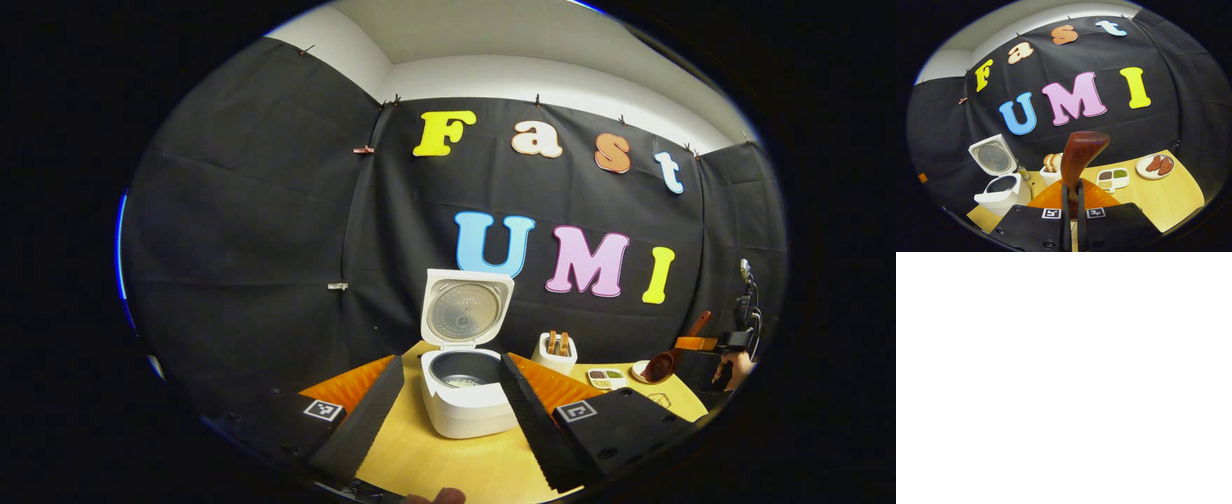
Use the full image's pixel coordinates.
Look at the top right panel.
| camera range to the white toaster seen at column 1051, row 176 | 17 in. |
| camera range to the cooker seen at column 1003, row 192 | 12 in. |
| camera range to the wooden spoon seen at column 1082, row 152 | 3 in. |
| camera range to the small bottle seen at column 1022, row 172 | 27 in. |
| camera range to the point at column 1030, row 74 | 28 in. |
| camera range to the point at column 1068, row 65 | 25 in. |
